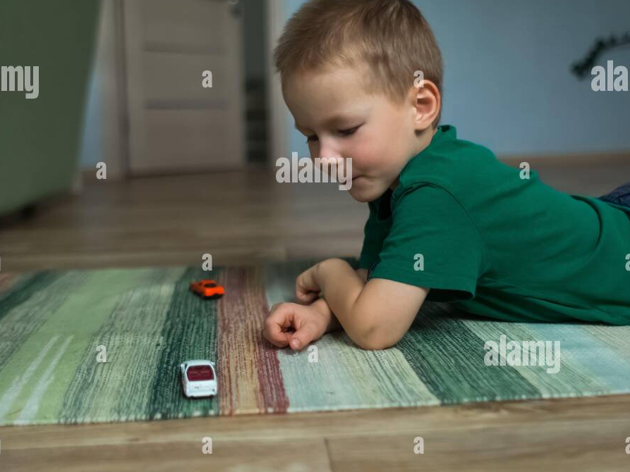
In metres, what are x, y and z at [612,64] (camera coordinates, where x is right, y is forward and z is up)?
(1.66, 4.16, 0.96)

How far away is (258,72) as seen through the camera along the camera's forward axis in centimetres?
764

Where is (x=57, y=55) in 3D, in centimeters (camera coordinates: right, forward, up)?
(-73, 212, 51)

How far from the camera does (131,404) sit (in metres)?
0.73

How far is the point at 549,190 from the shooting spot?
944 mm

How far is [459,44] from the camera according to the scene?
13.3ft

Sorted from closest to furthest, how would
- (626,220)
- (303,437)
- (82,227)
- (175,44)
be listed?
(303,437), (626,220), (82,227), (175,44)

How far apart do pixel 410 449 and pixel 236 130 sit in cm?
380

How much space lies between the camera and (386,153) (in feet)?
2.86

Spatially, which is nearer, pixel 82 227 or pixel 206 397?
pixel 206 397

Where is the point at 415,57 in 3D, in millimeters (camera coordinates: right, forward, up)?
(119, 880, 211)

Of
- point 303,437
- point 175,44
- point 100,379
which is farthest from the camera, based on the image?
point 175,44

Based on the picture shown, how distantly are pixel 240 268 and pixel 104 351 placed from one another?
519 mm

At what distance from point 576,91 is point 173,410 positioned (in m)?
3.91

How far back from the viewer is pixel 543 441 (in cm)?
65

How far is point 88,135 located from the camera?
3.77 m

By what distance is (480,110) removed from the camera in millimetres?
4116

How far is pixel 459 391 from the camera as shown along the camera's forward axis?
2.42ft

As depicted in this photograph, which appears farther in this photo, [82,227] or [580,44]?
[580,44]

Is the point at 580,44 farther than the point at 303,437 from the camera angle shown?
Yes

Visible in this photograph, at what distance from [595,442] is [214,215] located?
1.70m

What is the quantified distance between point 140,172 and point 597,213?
10.5 ft

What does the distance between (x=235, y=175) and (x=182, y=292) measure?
2.69 m
